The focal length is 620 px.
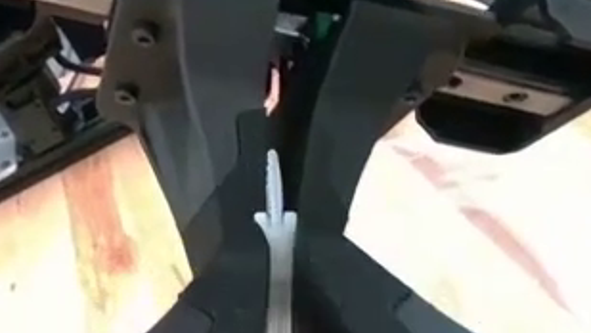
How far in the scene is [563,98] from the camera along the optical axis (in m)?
0.176

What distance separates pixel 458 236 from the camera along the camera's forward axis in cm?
33.7

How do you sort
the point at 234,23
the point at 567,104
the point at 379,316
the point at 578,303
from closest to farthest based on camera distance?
the point at 379,316 → the point at 234,23 → the point at 567,104 → the point at 578,303

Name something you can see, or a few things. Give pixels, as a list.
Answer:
- clear bag (272,201)

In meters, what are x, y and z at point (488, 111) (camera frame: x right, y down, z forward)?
(0.056, -0.016, 0.188)

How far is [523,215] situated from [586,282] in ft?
0.160

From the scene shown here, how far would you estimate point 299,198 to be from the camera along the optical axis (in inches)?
5.31

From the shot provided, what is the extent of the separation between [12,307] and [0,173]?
138 mm

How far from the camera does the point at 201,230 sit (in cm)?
13.4

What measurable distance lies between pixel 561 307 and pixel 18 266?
0.344 meters

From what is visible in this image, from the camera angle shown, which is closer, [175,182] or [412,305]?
[412,305]

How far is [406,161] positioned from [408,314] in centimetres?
32.4

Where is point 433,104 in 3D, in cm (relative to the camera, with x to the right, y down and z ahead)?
(4.0, -1.8, 18.6)

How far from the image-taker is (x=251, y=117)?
5.25 inches

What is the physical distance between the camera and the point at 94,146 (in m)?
0.507

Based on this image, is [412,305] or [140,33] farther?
[140,33]

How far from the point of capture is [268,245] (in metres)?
0.091

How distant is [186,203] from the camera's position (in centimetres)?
14.0
